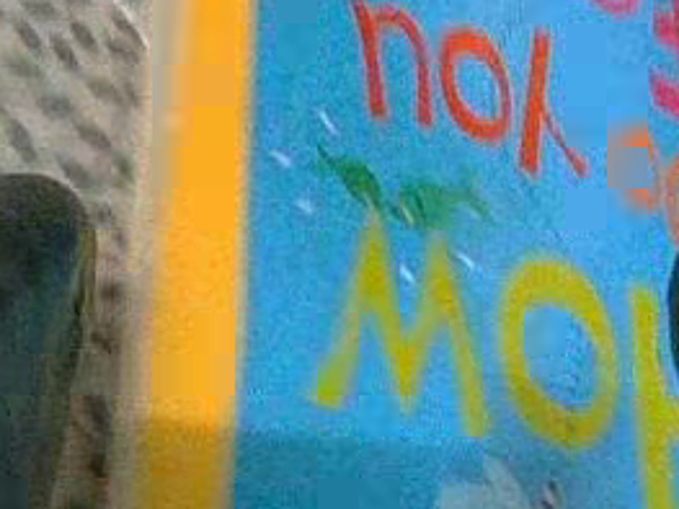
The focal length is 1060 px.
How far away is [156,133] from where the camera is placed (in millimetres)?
129

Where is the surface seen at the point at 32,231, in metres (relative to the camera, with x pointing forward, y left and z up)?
(0.088, 0.026, 0.002)

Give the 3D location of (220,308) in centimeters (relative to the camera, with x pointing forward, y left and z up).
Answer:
(12.7, 1.4, -0.6)

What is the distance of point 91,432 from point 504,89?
0.086m

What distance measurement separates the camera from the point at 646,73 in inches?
7.73

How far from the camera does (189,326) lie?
125mm

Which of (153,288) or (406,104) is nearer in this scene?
(153,288)

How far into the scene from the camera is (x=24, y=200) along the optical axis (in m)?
0.094

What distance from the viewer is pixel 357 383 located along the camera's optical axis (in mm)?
135

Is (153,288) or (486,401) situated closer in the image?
(153,288)

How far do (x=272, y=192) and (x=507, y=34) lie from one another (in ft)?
0.189

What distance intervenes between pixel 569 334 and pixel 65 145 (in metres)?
0.082

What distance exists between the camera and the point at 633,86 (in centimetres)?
19.2

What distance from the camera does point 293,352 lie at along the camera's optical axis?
0.131 m

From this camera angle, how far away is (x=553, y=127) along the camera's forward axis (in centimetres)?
17.2

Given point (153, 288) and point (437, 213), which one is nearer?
point (153, 288)

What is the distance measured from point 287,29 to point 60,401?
68 millimetres

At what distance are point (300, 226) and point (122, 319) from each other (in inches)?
1.06

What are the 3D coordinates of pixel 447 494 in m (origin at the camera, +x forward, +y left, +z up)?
(0.140, -0.014, -0.031)

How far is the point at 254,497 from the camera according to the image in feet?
0.407
